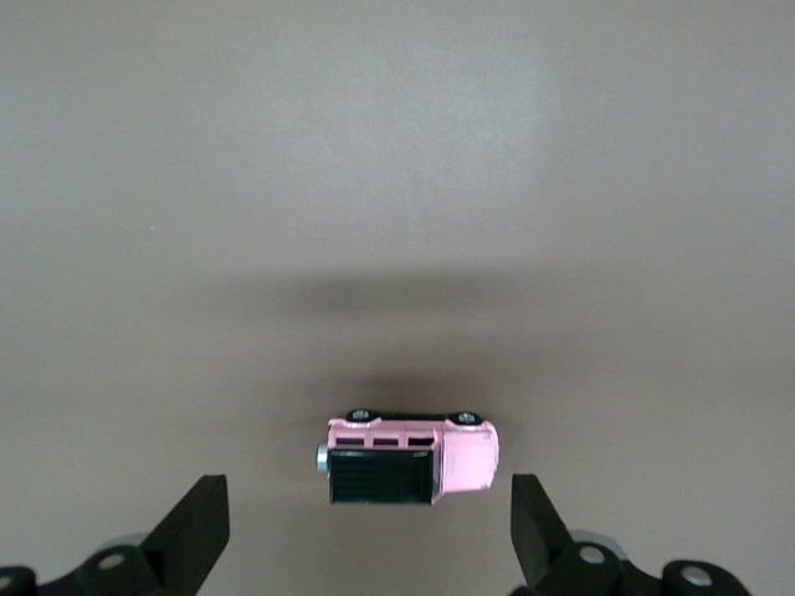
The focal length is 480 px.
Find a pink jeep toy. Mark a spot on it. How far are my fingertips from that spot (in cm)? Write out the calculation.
Where the fingertips would meet: at (371, 485), depth ≈ 16.4 cm
Pink jeep toy: at (379, 456), depth ≈ 32.4 cm
Ahead = object depth − fingertip depth = 32.4 − 16.4 = 16.0 cm
Right of the fingertips ≈ -0.4 cm
Down from the fingertips ≈ 4.1 cm
Straight-line distance = √(ahead² + right² + down²) = √(16.0² + (-0.4)² + 4.1²) = 16.5 cm
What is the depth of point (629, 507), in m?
0.39
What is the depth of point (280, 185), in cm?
33.2
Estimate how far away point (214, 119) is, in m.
0.32
